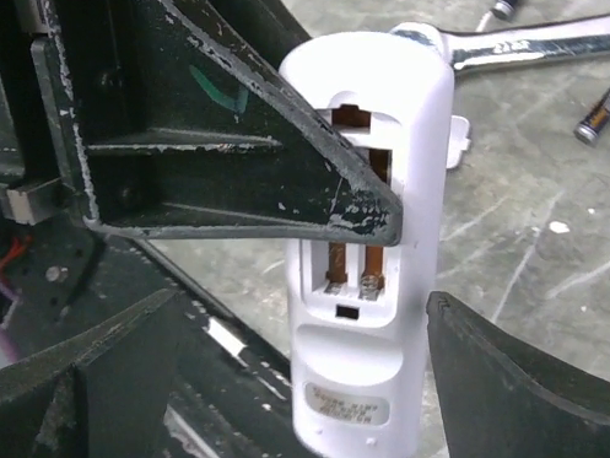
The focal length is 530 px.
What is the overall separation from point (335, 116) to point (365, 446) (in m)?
0.103

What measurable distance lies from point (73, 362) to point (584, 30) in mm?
256

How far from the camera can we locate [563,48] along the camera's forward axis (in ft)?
0.808

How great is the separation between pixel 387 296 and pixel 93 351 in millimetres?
78

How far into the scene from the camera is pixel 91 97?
13.0cm

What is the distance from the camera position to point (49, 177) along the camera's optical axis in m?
0.144

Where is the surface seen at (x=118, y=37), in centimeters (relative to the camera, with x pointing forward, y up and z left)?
(13.2, 4.7, 4.6)

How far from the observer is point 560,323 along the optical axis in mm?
236

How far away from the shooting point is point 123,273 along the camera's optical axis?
1.186ft

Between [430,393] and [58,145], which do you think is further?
[430,393]

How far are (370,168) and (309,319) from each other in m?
0.051

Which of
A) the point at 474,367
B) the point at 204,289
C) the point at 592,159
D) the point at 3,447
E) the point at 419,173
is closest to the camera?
the point at 3,447

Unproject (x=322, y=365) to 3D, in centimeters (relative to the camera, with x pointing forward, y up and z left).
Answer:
(16.0, -4.1, -0.5)

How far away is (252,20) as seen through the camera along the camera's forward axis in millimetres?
146

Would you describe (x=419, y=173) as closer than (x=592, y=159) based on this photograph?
Yes

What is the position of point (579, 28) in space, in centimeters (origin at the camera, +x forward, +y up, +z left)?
(24.5, 9.4, -12.9)

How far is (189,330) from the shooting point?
33.2 centimetres

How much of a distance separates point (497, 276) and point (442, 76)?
0.491 feet

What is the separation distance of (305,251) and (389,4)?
0.205 meters

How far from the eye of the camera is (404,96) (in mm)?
125

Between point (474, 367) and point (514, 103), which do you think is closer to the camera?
point (474, 367)

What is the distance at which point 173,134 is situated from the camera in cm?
13.9

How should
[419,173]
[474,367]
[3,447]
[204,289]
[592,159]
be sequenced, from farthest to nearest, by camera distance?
[204,289], [592,159], [419,173], [474,367], [3,447]
